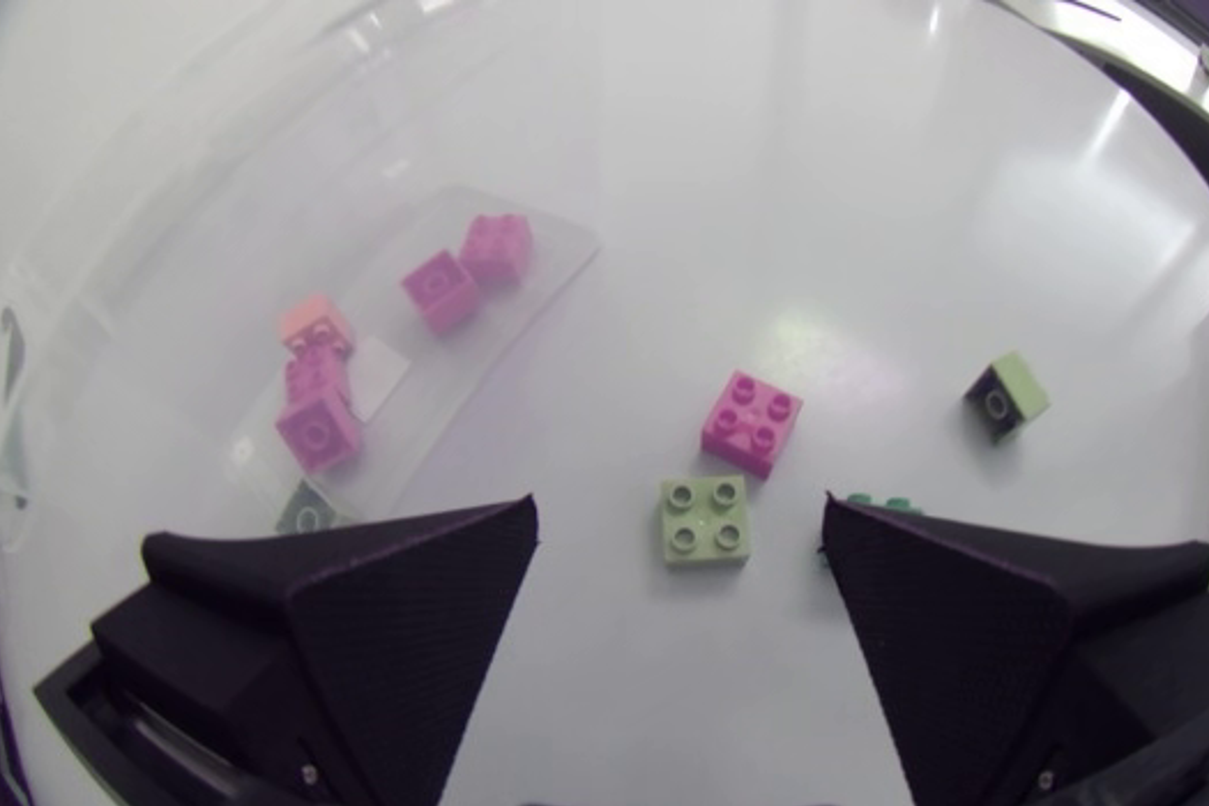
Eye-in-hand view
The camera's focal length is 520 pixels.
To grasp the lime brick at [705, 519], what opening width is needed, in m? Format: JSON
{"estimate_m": 0.031}
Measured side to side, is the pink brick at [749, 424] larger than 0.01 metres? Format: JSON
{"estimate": true}
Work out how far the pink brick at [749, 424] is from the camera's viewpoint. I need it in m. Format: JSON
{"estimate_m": 0.205}
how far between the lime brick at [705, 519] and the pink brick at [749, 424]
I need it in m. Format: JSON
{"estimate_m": 0.042}
